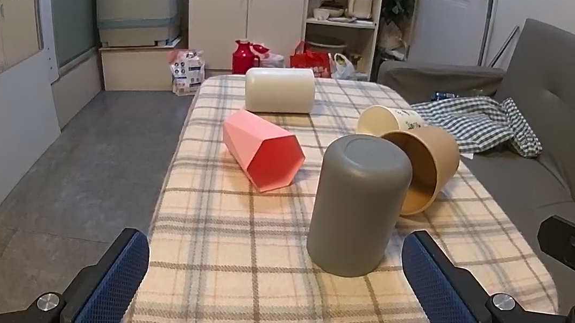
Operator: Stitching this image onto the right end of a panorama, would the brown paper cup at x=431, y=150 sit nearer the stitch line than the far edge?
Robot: No.
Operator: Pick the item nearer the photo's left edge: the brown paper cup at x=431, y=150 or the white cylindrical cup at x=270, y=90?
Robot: The white cylindrical cup.
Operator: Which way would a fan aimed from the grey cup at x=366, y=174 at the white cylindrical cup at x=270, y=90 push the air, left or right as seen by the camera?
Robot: Left.
